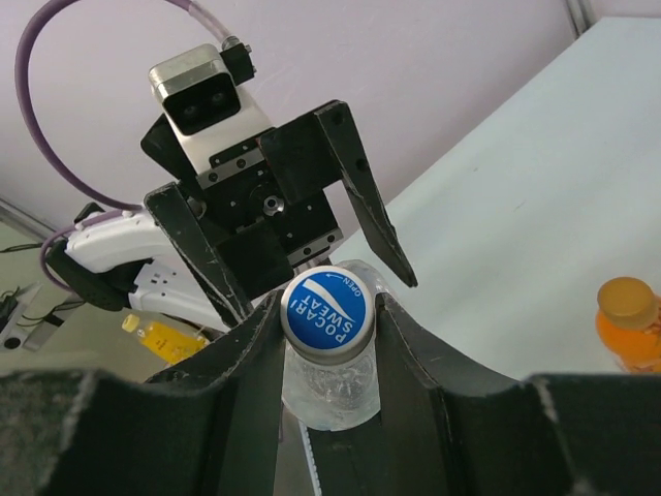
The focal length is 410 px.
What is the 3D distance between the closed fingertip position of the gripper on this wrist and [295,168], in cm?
13.9

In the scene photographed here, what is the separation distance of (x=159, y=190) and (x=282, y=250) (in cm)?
9.0

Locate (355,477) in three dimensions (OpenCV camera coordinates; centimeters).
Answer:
(2.7, 29.5, 52.0)

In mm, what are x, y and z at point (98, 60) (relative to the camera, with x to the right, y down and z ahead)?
(-375, -301, 632)

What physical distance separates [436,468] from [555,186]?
2.065ft

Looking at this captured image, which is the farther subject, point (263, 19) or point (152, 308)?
point (263, 19)

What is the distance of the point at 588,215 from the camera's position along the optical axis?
53.4 centimetres

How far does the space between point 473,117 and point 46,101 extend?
791 millimetres

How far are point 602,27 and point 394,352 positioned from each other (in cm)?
92.0

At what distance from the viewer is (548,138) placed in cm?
66.2

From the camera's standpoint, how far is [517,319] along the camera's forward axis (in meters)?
0.512

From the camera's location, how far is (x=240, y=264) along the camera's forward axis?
0.280m

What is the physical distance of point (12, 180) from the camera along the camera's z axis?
26.97 inches

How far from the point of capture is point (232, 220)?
279 mm

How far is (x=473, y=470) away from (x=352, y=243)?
0.800 m

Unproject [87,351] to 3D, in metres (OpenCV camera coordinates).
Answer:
(-0.546, 0.223, 0.880)

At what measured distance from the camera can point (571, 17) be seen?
80.2 centimetres

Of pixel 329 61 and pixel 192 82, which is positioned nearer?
pixel 192 82

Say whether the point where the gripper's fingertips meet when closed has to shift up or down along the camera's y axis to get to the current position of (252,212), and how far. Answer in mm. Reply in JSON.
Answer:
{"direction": "up", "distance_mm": 43}

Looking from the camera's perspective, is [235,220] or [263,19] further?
[263,19]

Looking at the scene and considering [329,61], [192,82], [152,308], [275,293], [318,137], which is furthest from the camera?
[329,61]

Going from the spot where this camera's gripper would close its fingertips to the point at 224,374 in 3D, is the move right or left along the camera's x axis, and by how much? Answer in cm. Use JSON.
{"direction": "left", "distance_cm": 1.9}

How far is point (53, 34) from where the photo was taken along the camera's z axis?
0.600 meters

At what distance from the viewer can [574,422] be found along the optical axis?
0.032 metres

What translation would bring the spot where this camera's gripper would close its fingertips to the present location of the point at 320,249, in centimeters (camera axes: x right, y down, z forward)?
(-1.0, -1.8, 15.1)

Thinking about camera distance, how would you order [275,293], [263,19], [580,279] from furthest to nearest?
1. [263,19]
2. [580,279]
3. [275,293]

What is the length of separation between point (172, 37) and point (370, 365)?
2.228 ft
